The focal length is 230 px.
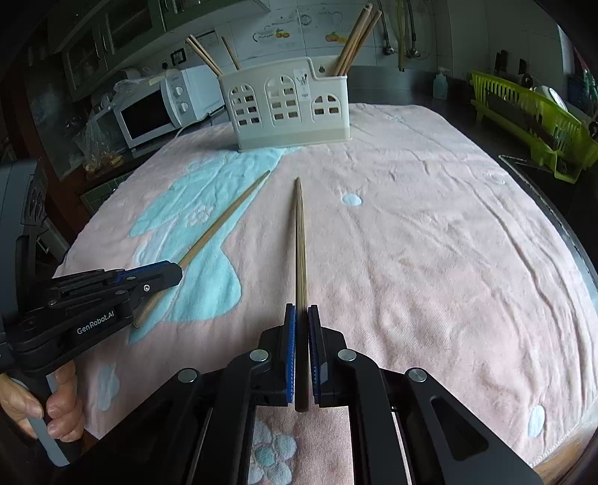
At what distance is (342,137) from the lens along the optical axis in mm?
326

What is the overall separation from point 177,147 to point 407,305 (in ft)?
2.037

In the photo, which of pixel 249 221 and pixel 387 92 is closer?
pixel 249 221

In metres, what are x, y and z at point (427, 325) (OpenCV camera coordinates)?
(0.083, 0.046, 0.127)

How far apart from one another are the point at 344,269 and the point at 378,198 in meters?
0.096

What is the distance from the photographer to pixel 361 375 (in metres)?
0.067

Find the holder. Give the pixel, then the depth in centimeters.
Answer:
[288,108], 29.5 centimeters

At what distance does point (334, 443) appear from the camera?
9.1 cm

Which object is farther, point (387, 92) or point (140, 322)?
point (387, 92)

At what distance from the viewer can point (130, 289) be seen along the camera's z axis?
4.72 inches

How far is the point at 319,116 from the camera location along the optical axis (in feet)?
0.988

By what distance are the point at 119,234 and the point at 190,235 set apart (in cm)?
15.3

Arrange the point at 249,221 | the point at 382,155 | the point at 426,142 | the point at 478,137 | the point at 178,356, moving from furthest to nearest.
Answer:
the point at 478,137 > the point at 426,142 > the point at 382,155 > the point at 249,221 > the point at 178,356

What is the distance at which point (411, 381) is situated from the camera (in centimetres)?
6.1

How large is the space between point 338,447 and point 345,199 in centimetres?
21.2

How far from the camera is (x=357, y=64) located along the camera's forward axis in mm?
782

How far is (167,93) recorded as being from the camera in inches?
24.12

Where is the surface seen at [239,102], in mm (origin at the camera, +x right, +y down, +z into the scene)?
(-93, -237, 295)
